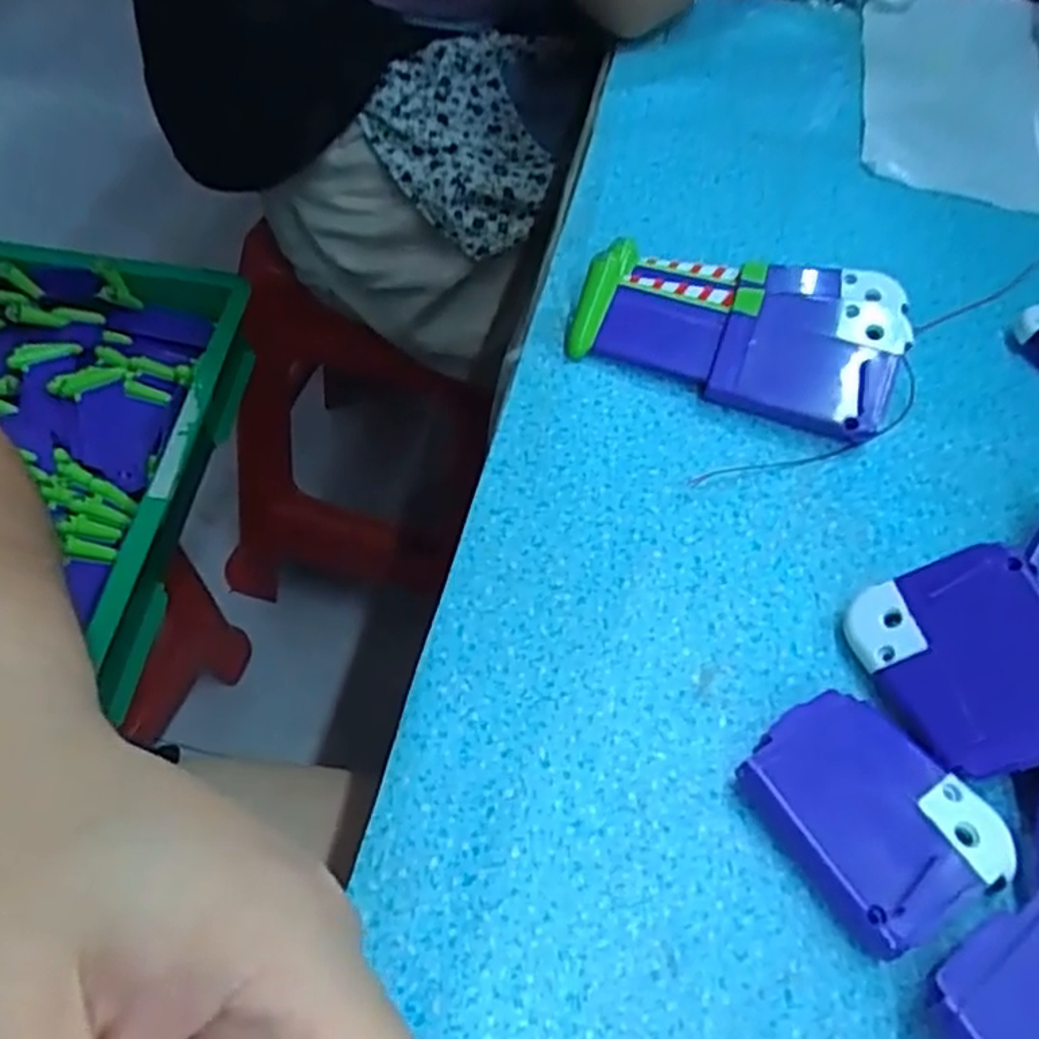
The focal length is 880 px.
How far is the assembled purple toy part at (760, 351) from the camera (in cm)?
33.6
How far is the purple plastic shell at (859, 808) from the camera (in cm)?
23.2
